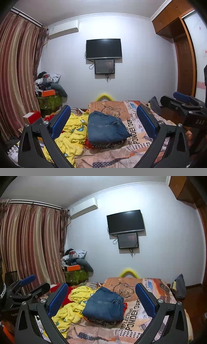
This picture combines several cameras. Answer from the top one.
**Please report the distance between the lens and the newspaper-print cover at column 134, row 137. Give it in meters.**
0.42 meters

**Say the depth of the wall TV at column 103, row 48. Give it in meters.**
1.51 meters

**Range to the crumpled yellow cartoon-print garment at column 72, row 134 (meters)?**
0.46 meters

**Give the depth of the spot at column 50, row 64 relative to the camera. Give it in meters.**
1.63 meters

**What is the true 3D distance from the newspaper-print cover at column 134, row 137 to the crumpled yellow cartoon-print garment at column 72, row 134 (meters)?**
0.44 meters

**What is the distance between the camera and the cluttered stand at column 49, row 98 (meters)?**
1.24 meters

**What's the depth of the spot at column 123, row 109 in this frame (meters)?**
0.85 meters

